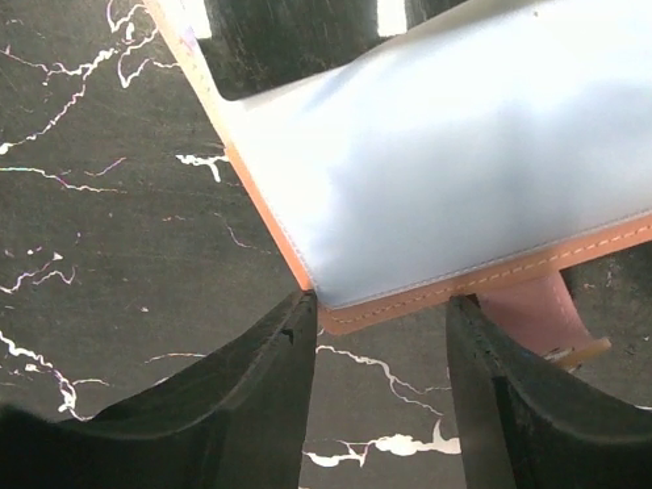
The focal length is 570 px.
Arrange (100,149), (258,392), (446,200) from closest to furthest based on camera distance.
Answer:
(258,392) < (446,200) < (100,149)

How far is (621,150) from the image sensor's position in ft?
0.364

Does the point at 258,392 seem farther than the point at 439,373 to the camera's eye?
No

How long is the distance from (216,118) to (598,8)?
0.281 ft

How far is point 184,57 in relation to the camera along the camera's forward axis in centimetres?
13.2

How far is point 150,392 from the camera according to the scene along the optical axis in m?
0.088

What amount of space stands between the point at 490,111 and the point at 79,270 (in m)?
0.128

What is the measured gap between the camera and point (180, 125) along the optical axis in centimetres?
14.8

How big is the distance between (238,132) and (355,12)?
0.126 feet

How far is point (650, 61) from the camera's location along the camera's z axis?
4.06 inches

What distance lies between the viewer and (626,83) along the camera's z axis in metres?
0.105

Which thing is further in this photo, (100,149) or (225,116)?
(100,149)

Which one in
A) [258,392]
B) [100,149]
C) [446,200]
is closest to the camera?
[258,392]

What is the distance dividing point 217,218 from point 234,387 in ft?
0.254

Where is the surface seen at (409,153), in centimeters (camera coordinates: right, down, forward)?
(1.8, -2.0, 12.3)

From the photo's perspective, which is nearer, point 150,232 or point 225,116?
point 225,116

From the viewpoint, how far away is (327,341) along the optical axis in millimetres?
164

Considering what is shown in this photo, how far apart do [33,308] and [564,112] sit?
16.6 cm

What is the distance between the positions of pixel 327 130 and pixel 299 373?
5.3 cm

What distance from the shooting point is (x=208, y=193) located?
0.504ft

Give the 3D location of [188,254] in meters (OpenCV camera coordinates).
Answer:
(-0.038, 0.003, 0.164)

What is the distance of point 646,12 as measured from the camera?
10.0cm

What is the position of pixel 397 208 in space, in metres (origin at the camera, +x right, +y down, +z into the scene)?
(0.017, -0.008, 0.129)
